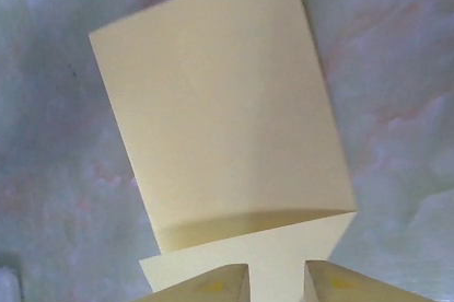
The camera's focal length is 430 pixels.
The distance from the gripper fingertips to the paper seen at (x=211, y=72) is what?
(A) 49.5 cm
(B) 24.3 cm
(C) 11.9 cm
Answer:
(C)
